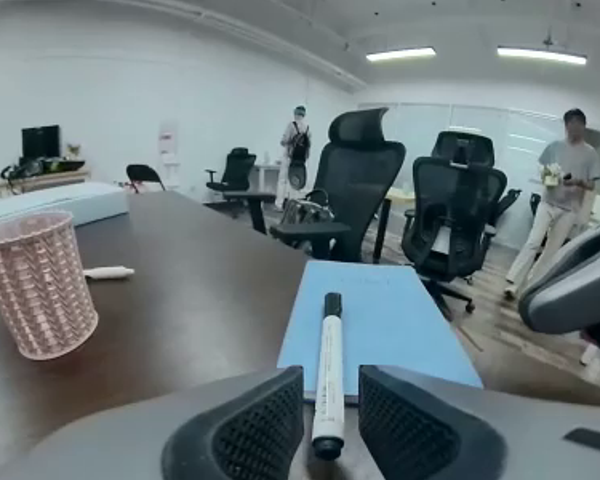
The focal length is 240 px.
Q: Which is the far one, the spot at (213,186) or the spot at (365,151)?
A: The spot at (213,186).
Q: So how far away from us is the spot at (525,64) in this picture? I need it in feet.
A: 9 feet.
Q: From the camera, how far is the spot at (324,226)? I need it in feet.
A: 2 feet.
